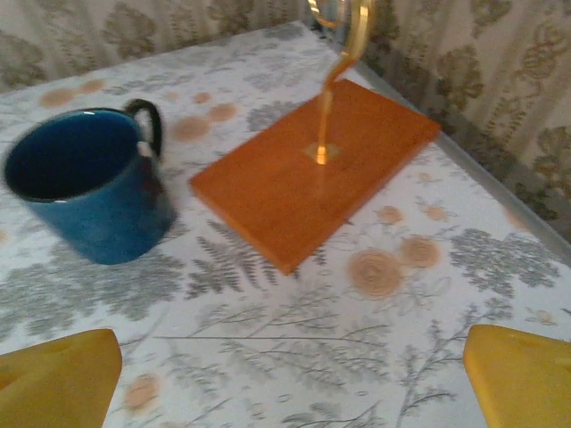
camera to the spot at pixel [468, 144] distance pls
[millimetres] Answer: It's about 389 mm away.
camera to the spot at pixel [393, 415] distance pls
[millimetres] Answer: It's about 203 mm away.
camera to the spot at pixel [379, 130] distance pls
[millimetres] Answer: It's about 334 mm away.
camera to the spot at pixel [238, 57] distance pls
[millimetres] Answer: It's about 451 mm away.
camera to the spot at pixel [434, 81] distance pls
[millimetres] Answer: It's about 404 mm away.
